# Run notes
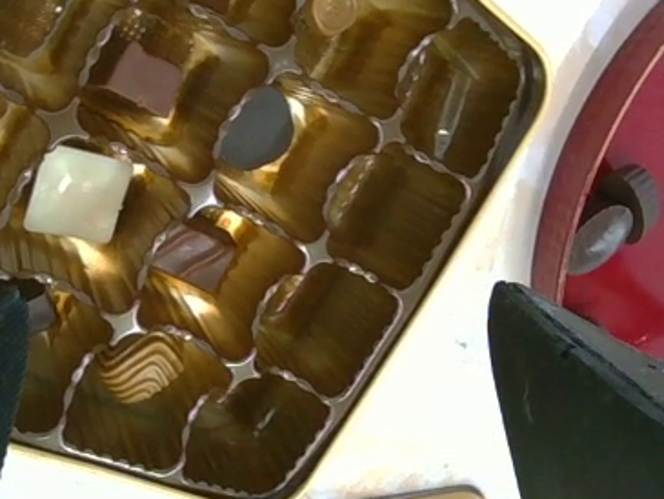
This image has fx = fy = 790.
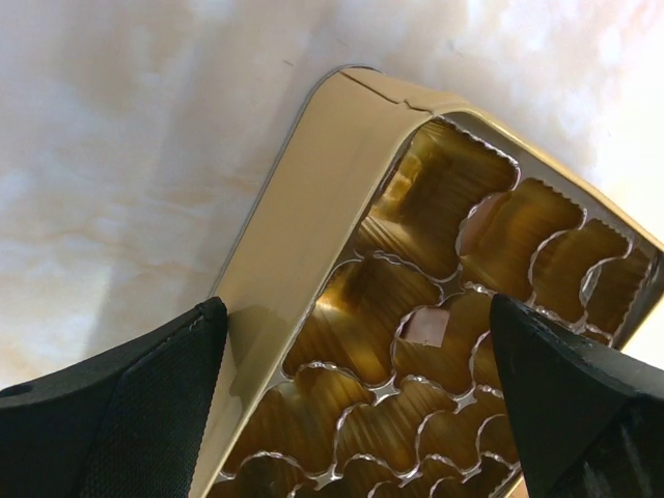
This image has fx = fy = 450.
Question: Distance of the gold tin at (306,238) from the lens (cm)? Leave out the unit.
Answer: 12.3

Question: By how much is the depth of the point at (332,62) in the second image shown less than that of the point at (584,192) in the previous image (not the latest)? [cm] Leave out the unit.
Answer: 17.8

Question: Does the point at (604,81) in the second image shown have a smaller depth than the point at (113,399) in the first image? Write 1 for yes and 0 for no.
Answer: 1

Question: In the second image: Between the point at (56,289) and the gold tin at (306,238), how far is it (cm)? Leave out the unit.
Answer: 8.8

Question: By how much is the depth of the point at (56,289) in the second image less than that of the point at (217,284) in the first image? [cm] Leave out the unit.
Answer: 10.7

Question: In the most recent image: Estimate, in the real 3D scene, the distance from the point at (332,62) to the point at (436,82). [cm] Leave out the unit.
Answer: 4.3

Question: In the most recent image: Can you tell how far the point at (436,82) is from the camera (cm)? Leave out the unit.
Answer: 16.6

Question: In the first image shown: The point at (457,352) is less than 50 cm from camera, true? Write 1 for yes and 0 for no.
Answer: 1

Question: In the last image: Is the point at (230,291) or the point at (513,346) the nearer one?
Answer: point at (513,346)

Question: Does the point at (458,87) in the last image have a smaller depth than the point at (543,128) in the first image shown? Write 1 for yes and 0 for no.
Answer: 1

